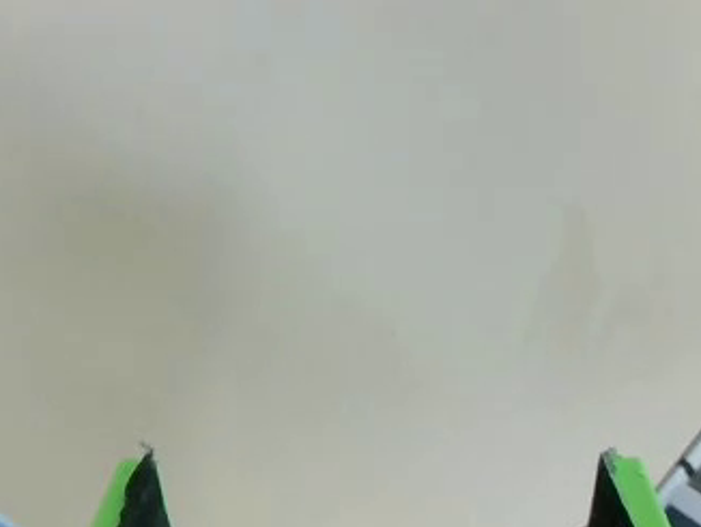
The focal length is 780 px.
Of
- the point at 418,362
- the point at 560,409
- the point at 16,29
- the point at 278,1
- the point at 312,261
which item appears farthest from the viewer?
the point at 560,409

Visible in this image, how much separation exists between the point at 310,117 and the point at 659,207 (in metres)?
0.204

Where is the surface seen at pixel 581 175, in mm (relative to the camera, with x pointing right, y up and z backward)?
(115, 44, -377)

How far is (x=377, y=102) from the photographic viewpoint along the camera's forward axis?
1.076ft

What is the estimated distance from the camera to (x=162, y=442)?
1.096 feet

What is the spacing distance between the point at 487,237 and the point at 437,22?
0.339 feet

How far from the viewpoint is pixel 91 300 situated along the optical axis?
1.006 feet

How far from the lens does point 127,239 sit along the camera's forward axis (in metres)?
0.305

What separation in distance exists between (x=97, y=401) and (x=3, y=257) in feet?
0.242

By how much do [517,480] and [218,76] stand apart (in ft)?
0.880

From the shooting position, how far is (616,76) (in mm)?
370

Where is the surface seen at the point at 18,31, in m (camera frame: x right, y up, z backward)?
(-0.125, 0.086, -0.268)

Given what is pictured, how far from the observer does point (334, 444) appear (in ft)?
1.202

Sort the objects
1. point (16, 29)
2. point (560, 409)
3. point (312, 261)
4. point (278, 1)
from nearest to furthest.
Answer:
point (16, 29), point (278, 1), point (312, 261), point (560, 409)

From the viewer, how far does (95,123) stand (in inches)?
11.35

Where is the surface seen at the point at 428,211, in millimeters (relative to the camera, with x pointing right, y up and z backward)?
(35, 23, -352)

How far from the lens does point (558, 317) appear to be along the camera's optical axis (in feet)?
1.298

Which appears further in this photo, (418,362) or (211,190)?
(418,362)

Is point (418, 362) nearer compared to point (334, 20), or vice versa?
point (334, 20)

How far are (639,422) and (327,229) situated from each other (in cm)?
23.9

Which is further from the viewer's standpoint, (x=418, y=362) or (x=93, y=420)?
(x=418, y=362)

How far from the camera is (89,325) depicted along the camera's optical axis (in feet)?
1.013

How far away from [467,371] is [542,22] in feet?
0.565
